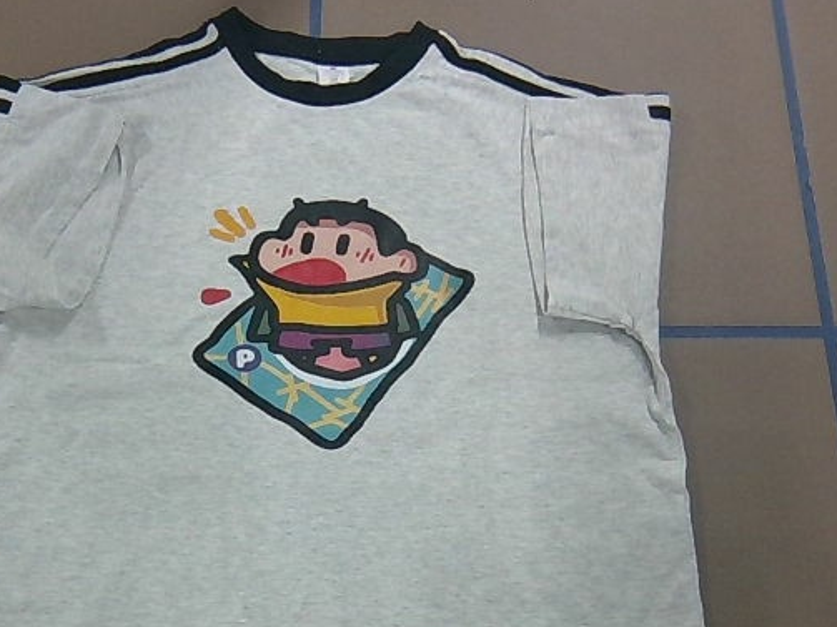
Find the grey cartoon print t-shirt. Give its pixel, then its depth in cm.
(318, 538), 83.7 cm
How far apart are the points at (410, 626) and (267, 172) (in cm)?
39.0
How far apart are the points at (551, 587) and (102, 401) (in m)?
0.359
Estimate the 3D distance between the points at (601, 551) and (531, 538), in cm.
5.0
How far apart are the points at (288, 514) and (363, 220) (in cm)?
25.4
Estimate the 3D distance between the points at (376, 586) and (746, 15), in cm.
61.4
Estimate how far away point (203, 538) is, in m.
0.836
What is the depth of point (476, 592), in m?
0.827
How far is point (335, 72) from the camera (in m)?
0.980
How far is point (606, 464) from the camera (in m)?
0.848
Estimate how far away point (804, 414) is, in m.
0.883
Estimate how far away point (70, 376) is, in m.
0.873
